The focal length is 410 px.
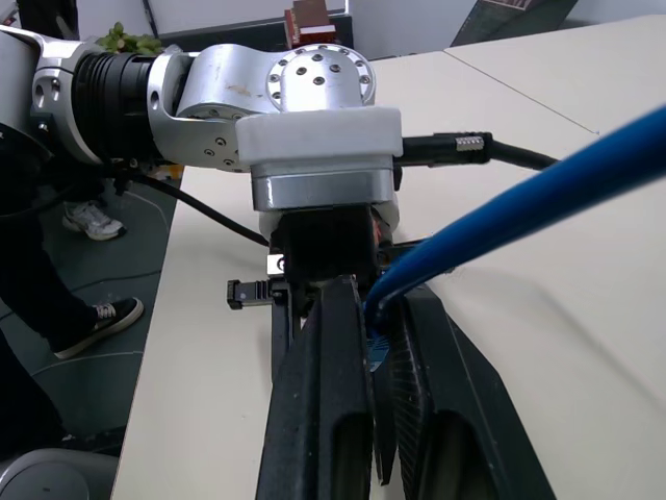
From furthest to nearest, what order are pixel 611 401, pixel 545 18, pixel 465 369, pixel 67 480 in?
pixel 545 18 → pixel 67 480 → pixel 611 401 → pixel 465 369

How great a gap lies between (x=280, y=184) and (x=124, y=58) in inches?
5.37

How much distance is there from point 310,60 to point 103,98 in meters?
0.104

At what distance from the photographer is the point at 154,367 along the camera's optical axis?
223 millimetres

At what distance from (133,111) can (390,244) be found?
5.55 inches

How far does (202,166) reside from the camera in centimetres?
21.8

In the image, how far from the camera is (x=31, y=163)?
0.671 feet

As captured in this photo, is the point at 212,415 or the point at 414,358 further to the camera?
the point at 212,415

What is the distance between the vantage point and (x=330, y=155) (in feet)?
0.398

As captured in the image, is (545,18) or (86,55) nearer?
(86,55)

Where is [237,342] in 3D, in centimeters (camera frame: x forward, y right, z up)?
(22.9, -5.0, -5.1)

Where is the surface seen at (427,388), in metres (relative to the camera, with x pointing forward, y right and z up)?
(0.061, 0.015, -0.021)

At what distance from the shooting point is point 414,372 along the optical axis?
0.064 metres

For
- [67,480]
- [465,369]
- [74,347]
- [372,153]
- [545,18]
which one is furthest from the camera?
[74,347]

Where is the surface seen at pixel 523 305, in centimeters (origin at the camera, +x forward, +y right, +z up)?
(22.7, 10.9, -3.1)

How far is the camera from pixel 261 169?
0.124 meters

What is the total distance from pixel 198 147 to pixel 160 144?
0.018 meters

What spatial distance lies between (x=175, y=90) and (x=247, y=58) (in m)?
0.038

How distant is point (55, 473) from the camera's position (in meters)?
0.309

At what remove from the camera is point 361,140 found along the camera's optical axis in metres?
0.121

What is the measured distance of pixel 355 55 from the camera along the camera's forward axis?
184 millimetres

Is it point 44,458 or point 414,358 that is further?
point 44,458

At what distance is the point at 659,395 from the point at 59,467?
0.391 m
